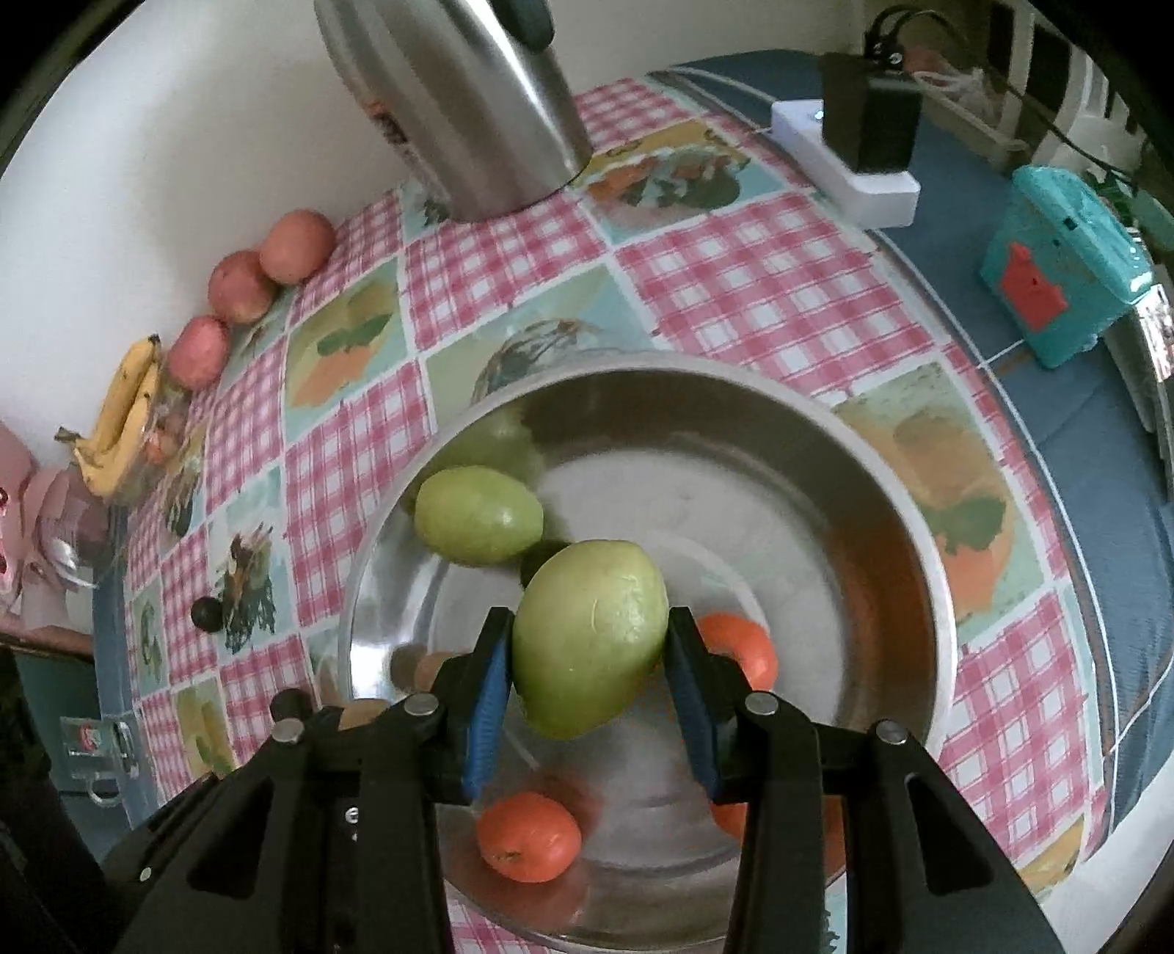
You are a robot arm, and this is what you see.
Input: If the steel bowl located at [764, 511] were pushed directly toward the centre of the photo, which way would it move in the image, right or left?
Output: left
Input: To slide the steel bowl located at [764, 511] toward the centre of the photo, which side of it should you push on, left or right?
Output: right
